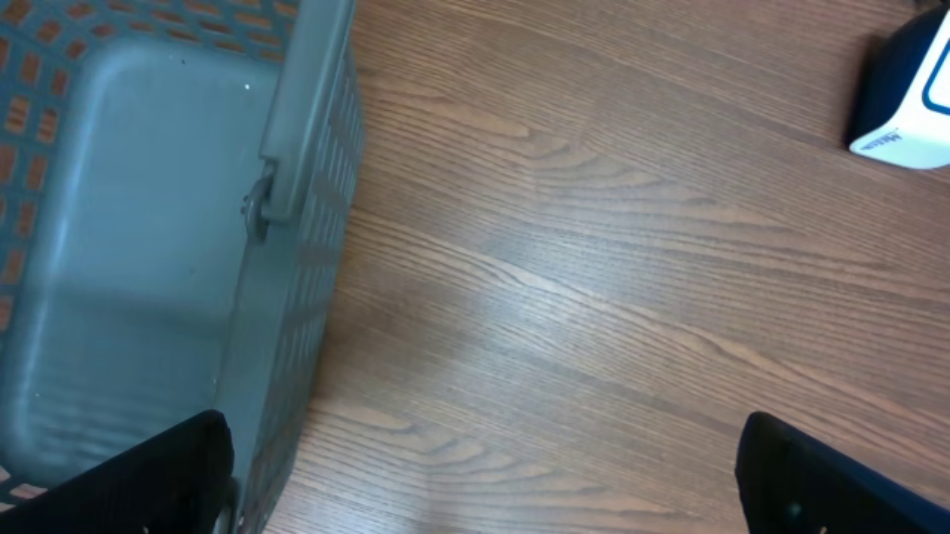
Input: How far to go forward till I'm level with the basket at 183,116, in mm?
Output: Around 349 mm
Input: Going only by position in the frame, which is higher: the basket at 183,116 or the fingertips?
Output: The basket at 183,116
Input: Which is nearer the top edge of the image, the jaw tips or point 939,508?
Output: The jaw tips
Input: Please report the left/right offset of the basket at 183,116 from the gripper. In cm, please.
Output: 24.9 cm to the left
